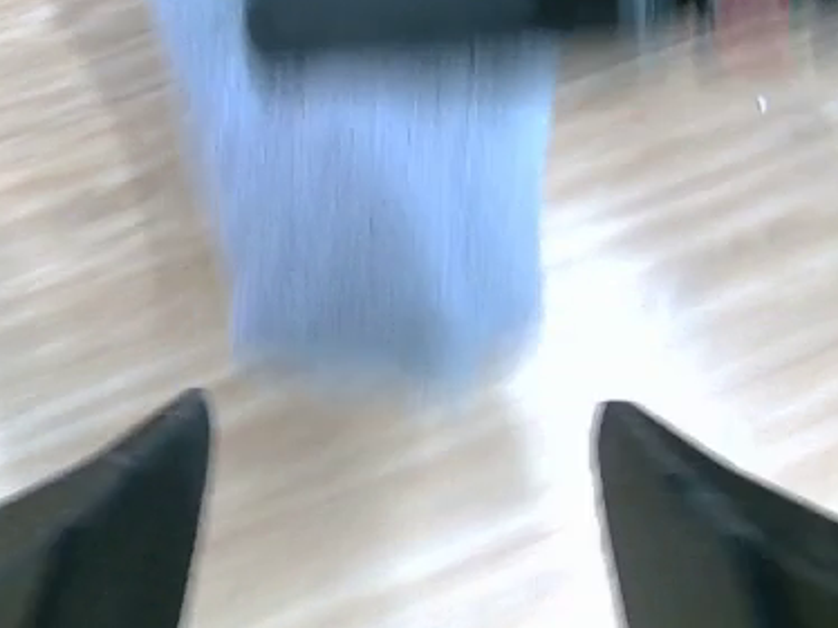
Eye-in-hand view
(1) Is the grey towel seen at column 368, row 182 less than 7 centimetres from where the fingers end?
Solution: yes
